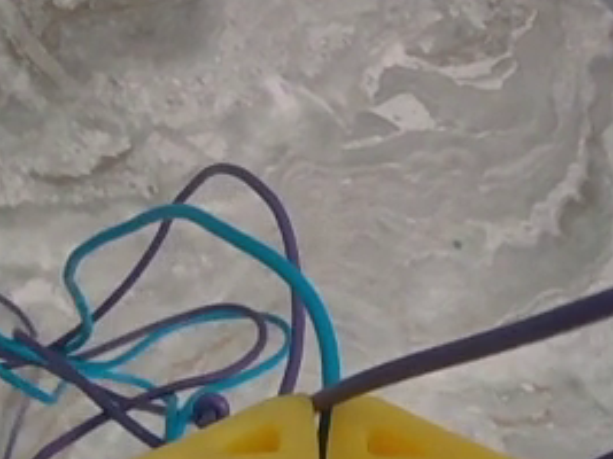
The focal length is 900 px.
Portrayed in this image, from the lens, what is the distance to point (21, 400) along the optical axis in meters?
0.263

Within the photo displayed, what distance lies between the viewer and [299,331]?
0.318 meters

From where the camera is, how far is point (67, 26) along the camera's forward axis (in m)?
0.321

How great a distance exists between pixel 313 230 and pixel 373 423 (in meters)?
0.264

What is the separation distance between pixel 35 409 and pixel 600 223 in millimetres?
304

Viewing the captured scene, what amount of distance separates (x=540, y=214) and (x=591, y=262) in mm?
36

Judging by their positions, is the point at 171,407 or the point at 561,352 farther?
the point at 561,352

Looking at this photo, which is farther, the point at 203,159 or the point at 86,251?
the point at 203,159

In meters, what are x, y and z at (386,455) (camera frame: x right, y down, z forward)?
(0.007, 0.019, 0.081)

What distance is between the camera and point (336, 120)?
381 millimetres

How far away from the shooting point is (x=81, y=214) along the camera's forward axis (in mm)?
296

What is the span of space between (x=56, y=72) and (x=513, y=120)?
0.240 m

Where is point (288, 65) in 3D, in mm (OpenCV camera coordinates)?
(-8, -70, 377)

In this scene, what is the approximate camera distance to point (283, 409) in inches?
3.51

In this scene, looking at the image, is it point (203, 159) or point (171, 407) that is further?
point (203, 159)

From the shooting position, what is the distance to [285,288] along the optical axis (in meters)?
0.330

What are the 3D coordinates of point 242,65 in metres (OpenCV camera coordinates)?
(-0.026, -0.067, 0.362)

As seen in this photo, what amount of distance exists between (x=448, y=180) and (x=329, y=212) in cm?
7.5

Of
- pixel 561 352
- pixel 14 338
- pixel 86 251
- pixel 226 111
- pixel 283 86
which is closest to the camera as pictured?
pixel 14 338

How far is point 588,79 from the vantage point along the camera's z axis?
20.20 inches

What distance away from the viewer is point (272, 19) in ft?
1.256

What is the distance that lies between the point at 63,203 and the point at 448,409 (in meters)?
0.164

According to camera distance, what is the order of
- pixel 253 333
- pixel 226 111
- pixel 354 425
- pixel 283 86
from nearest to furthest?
pixel 354 425, pixel 253 333, pixel 226 111, pixel 283 86
